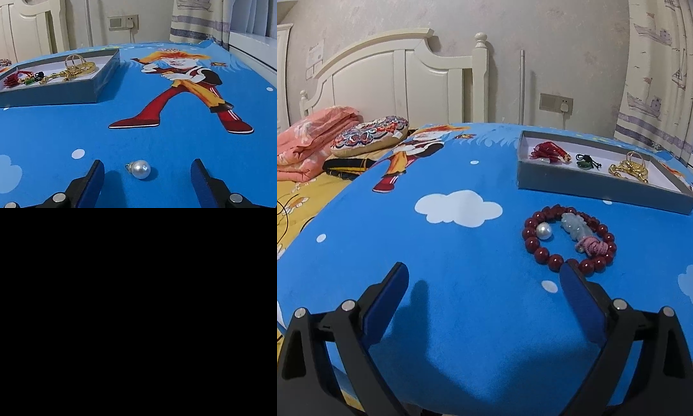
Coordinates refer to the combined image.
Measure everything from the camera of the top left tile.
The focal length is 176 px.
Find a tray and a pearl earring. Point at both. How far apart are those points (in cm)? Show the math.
Tray: at (40, 98), depth ≈ 21.5 cm
Pearl earring: at (141, 169), depth ≈ 11.9 cm
Offset in the image plane ≈ 16.1 cm
Depth offset = 21.5 − 11.9 = 9.6 cm
Straight-line distance = √(offset in the image plane² + depth offset²) = √(16.1² + 9.6²) = 18.7 cm
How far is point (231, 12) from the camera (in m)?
0.368
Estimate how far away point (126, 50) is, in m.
0.458
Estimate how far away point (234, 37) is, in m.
0.381
